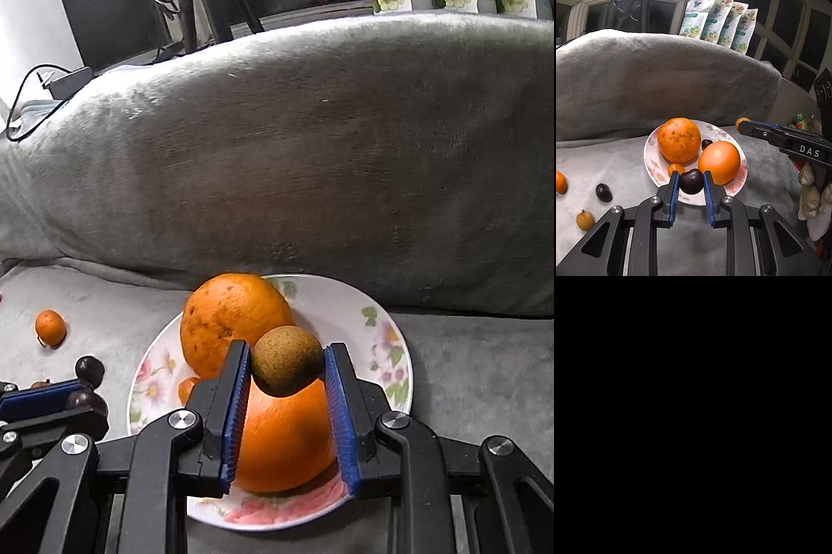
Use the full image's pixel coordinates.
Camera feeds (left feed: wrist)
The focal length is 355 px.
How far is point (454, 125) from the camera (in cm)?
15.8
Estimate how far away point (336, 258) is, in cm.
24.9
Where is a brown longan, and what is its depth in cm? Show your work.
Pixel: (287, 360)
Edge pixels: (267, 333), (304, 388)
Apparent size = √((304 - 267)² + (388 - 333)²) = 66 px
Physical size ≈ 2.3 cm
Distance = focal length × physical size / apparent size = 355 × 2.3 / 66 = 12.4 cm
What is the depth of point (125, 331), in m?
0.303
